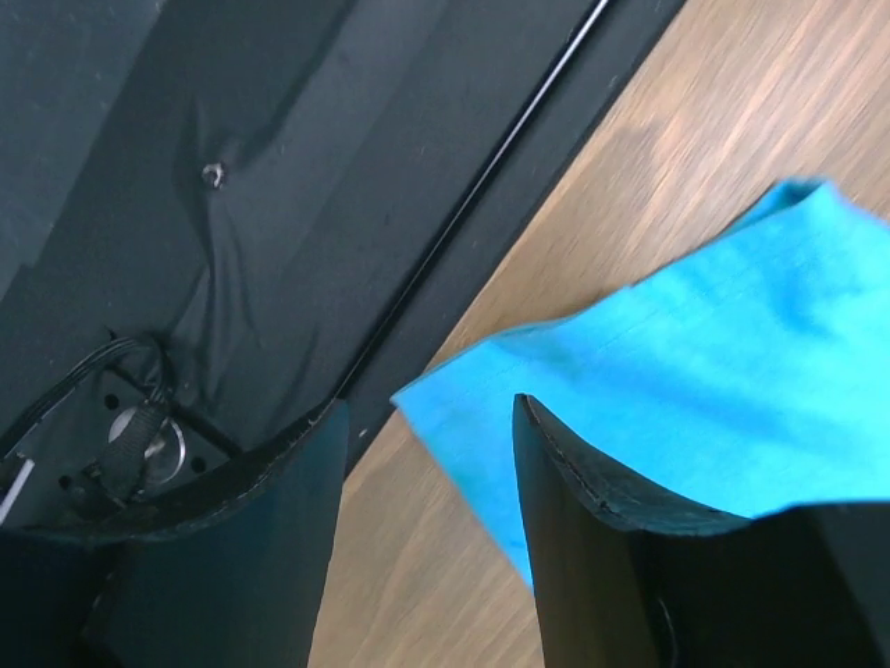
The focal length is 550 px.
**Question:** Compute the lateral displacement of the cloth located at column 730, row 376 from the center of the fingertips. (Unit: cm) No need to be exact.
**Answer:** From here, 10 centimeters right.

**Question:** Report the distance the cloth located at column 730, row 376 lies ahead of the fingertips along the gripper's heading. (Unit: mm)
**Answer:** 24 millimeters along the approach axis.

